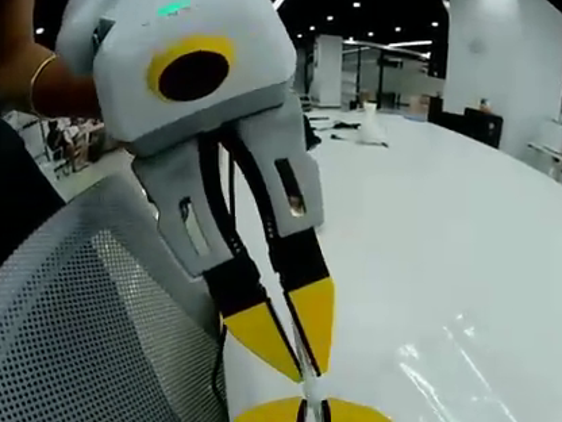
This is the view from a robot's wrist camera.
> How do the spot at pixel <242, 46> and the spot at pixel <487, 168> compare, which is closer to the camera?
It's the spot at pixel <242, 46>.
> Tell me the distance between the camera and the spot at pixel <411, 254>.
The depth is 0.334 m.
> The spot at pixel <242, 46> and the spot at pixel <293, 231>: distance?
About 0.077 m, straight-line.
> Next: the spot at pixel <341, 73> or the spot at pixel <476, 387>, which is closer to the camera?
The spot at pixel <476, 387> is nearer the lens.
> Can you tell if the spot at pixel <293, 231> is more than 0.21 m away from the camera? (yes/no)
No
